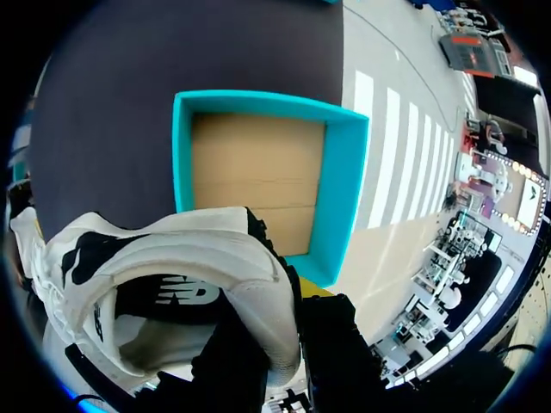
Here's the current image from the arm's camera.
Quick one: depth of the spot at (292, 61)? Roughly 29.5cm.
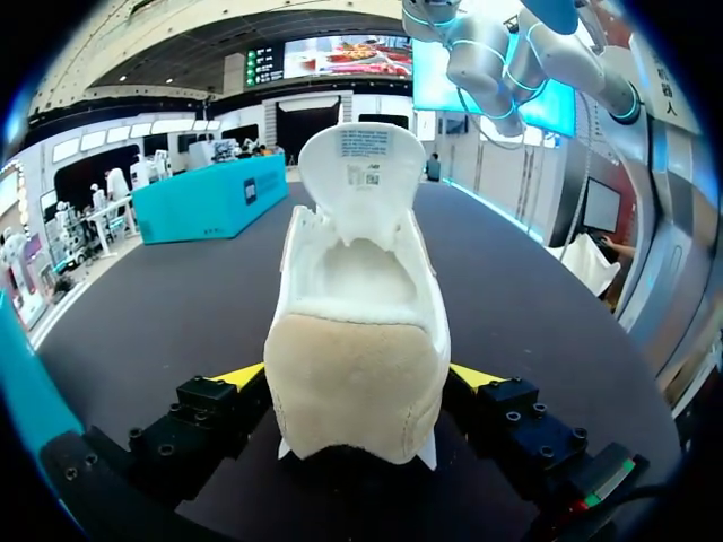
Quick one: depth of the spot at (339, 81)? Roughly 528.4cm.
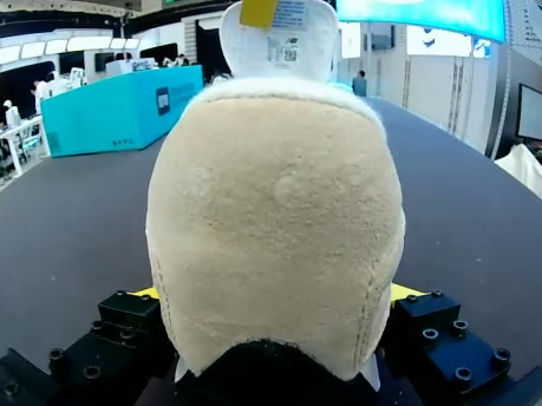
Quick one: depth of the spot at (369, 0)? Roughly 100.8cm.
